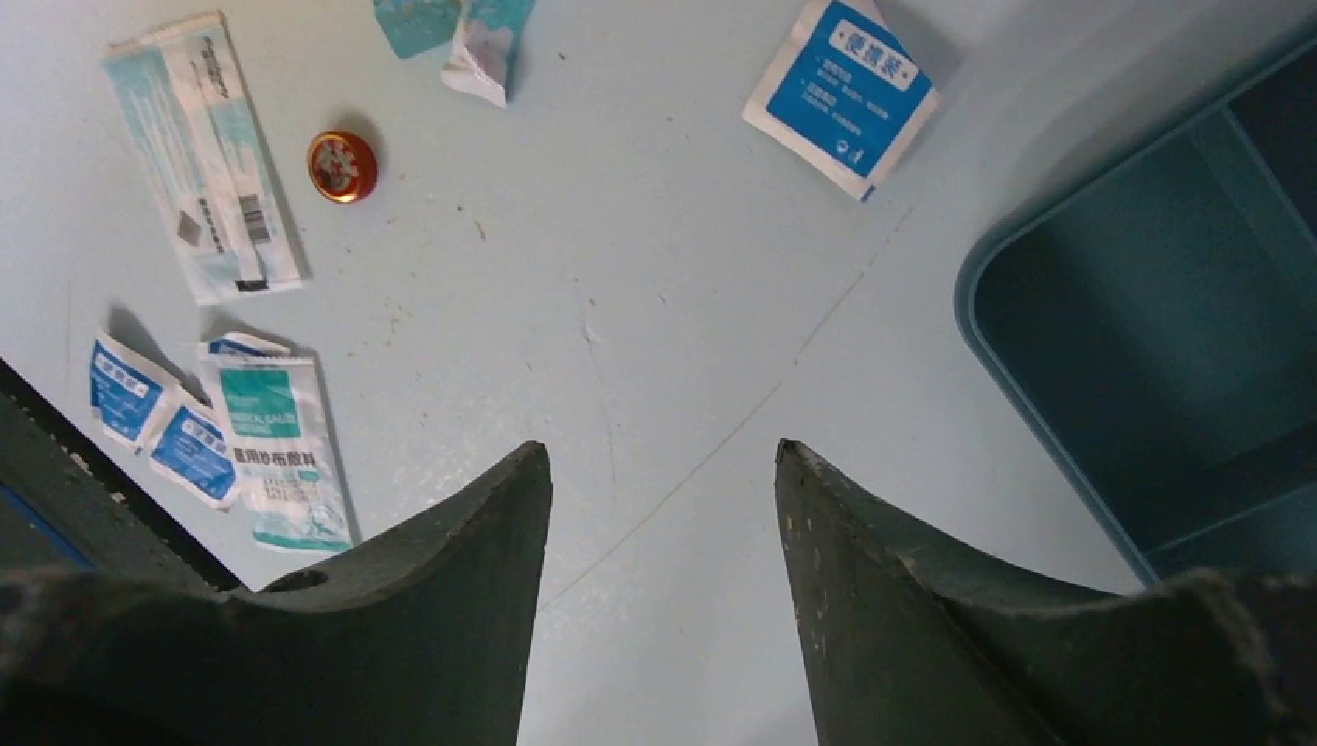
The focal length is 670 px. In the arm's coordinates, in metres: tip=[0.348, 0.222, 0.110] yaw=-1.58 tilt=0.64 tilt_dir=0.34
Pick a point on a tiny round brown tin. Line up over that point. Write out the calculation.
Tiny round brown tin: pixel (340, 156)
Going straight down, the gripper lands at: (729, 349)
Gap right in the picture ≈ -0.143 m
Gap up in the picture ≈ 0.067 m
Picture right, in the arm's axes = (cos(yaw), sin(yaw)) = (cos(-1.58), sin(-1.58)) = (-0.009, -1.000)
Picture up, in the arm's axes = (-sin(yaw), cos(yaw)) = (1.000, -0.009)
Move = gap right × picture right + gap up × picture up = -0.143 × (-0.009, -1.000) + 0.067 × (1.000, -0.009) = (0.068, 0.142) m
New position = tip + move = (0.348, 0.222) + (0.068, 0.142) = (0.416, 0.364) m
Length of the move = √(0.068² + 0.142²) = 0.157 m
Lined up before the move (within 0.02 m)? 0.157 ≥ 0.02, so no
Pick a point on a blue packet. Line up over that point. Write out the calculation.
Blue packet: pixel (844, 100)
Going straight down, the gripper lands at: (729, 349)
Gap right in the picture ≈ 0.034 m
Gap up in the picture ≈ 0.080 m
Picture right, in the arm's axes = (cos(yaw), sin(yaw)) = (cos(-1.58), sin(-1.58)) = (-0.009, -1.000)
Picture up, in the arm's axes = (-sin(yaw), cos(yaw)) = (1.000, -0.009)
Move = gap right × picture right + gap up × picture up = 0.034 × (-0.009, -1.000) + 0.080 × (1.000, -0.009) = (0.080, -0.035) m
New position = tip + move = (0.348, 0.222) + (0.080, -0.035) = (0.428, 0.187) m
Length of the move = √(0.080² + (-0.035)²) = 0.087 m
Lined up before the move (within 0.02 m)? 0.087 ≥ 0.02, so no
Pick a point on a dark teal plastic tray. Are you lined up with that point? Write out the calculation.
Dark teal plastic tray: pixel (1136, 302)
Going straight down, the gripper lands at: (729, 349)
Gap right in the picture ≈ 0.124 m
Gap up in the picture ≈ 0.023 m
Picture right, in the arm's axes = (cos(yaw), sin(yaw)) = (cos(-1.58), sin(-1.58)) = (-0.009, -1.000)
Picture up, in the arm's axes = (-sin(yaw), cos(yaw)) = (1.000, -0.009)
Move = gap right × picture right + gap up × picture up = 0.124 × (-0.009, -1.000) + 0.023 × (1.000, -0.009) = (0.022, -0.124) m
New position = tip + move = (0.348, 0.222) + (0.022, -0.124) = (0.370, 0.098) m
Length of the move = √(0.022² + (-0.124)²) = 0.126 m
Lined up (within 0.02 m)? 0.126 ≥ 0.02, so no
